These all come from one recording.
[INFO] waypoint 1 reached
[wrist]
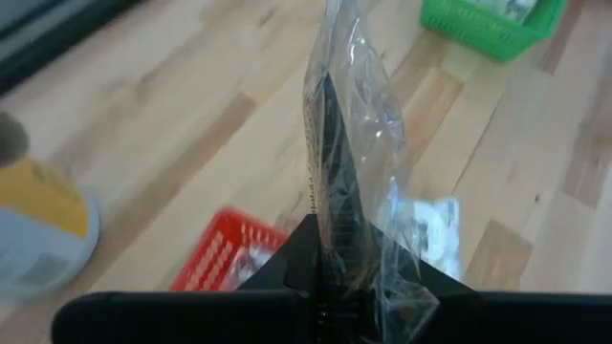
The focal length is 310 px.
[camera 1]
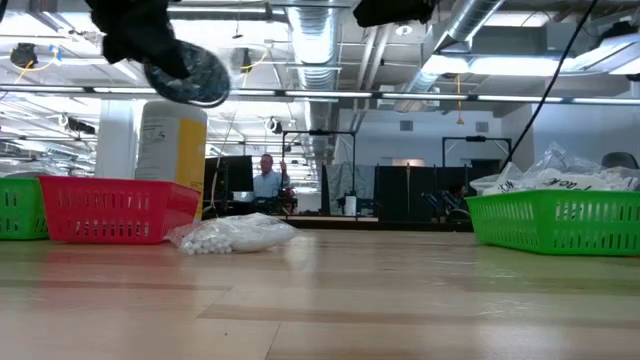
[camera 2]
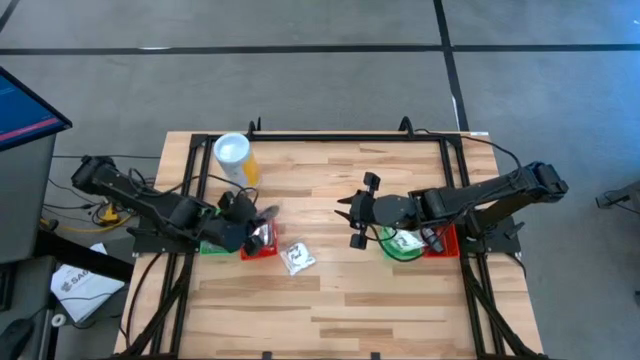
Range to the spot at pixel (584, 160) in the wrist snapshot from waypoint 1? I'd estimate 34.3 centimeters.
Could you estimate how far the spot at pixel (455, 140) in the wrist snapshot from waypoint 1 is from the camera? The depth is 34.3 centimeters.
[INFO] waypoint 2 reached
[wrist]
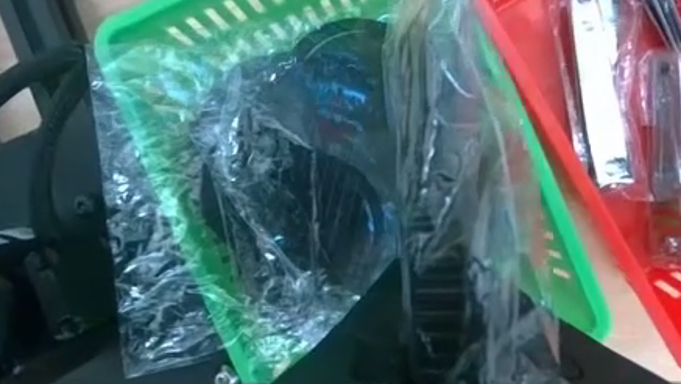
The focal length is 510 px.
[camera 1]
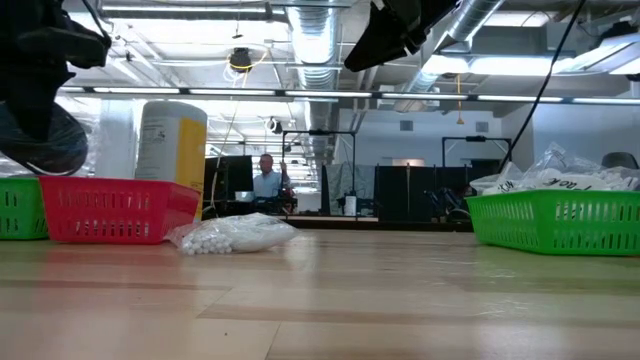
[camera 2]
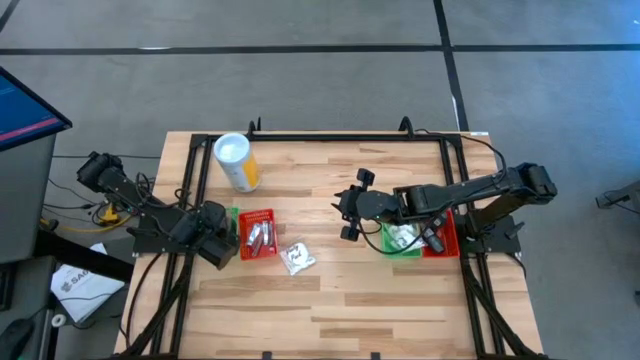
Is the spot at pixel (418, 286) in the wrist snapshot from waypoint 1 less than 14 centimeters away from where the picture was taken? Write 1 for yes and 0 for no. 1
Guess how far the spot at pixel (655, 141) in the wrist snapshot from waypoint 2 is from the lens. Roughly 17.9 centimeters from the viewpoint.
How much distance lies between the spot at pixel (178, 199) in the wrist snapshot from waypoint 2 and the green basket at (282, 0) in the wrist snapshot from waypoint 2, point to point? I'd say 7.2 centimeters.
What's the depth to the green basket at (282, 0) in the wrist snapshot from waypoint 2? 16.8 centimeters from the camera.
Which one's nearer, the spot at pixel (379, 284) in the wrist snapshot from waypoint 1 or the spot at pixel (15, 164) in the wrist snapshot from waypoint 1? The spot at pixel (379, 284) in the wrist snapshot from waypoint 1, I think.
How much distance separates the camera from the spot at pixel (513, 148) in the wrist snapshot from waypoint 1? 34.4 centimeters, roughly.
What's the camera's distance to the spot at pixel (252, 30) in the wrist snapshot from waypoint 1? About 39.0 centimeters.
